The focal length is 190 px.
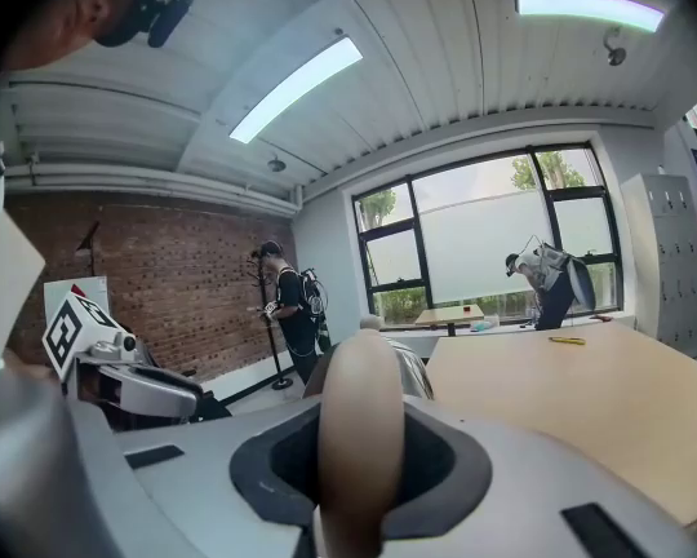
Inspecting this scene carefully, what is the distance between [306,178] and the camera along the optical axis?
2775 millimetres

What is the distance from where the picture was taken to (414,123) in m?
1.836

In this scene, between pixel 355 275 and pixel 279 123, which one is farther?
pixel 355 275

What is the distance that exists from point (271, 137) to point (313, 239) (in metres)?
1.540

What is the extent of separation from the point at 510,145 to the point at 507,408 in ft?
9.215

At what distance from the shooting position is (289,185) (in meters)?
2.852

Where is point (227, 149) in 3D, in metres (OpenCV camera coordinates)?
(-1.341, -1.446, 1.813)

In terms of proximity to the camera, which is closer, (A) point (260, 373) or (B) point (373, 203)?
(A) point (260, 373)

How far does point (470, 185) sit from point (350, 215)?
166.7 centimetres

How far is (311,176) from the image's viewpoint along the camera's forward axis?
2722 mm

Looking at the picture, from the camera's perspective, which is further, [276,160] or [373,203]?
[373,203]

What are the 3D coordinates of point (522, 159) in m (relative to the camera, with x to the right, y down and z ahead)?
(2.083, -1.543, 1.701)

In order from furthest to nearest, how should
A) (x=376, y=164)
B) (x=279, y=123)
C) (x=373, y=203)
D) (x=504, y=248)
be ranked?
(x=373, y=203) → (x=376, y=164) → (x=504, y=248) → (x=279, y=123)

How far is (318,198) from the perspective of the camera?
9.670 ft

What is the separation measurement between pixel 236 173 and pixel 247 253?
106.5 centimetres

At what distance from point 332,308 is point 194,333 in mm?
1845

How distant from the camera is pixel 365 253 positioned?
2878 millimetres

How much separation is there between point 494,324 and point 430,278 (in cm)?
99.9

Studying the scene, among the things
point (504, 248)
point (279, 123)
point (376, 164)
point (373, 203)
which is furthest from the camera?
point (373, 203)

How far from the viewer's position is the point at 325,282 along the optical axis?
296.5 cm

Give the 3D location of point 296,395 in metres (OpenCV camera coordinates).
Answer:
(-0.627, 1.337, 2.005)

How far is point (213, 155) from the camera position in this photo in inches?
71.88

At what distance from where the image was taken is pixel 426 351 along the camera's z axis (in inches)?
86.94
